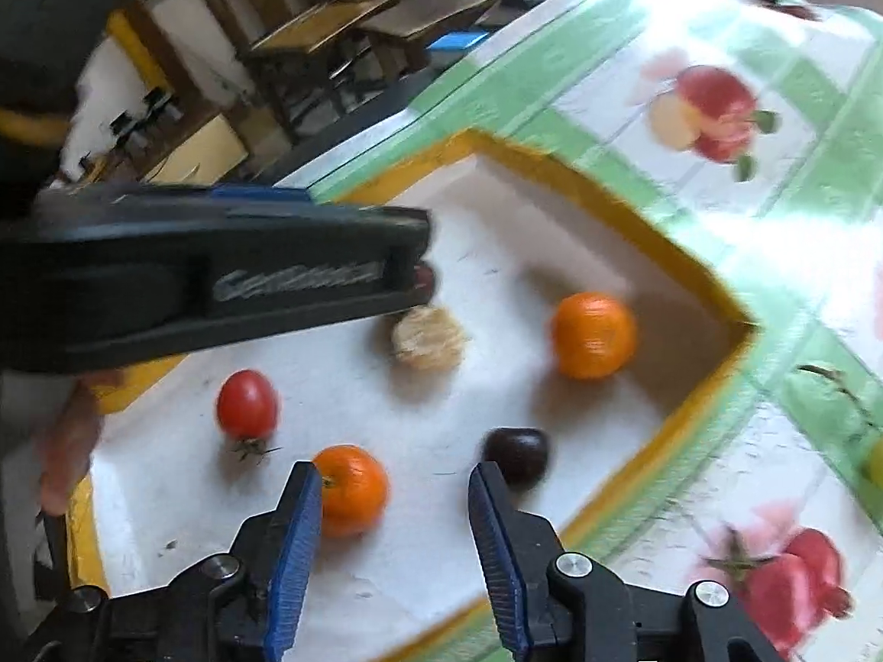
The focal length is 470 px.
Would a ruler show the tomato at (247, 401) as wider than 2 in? Nope.
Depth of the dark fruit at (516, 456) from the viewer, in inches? Approximately 6.5 in.
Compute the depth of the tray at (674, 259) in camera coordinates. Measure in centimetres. Approximately 16.0 cm.
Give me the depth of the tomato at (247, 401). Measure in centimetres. Approximately 20.7 cm.
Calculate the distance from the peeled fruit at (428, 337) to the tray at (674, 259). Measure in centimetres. Approximately 11.1 cm.
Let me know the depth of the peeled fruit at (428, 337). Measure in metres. Approximately 0.205 m.
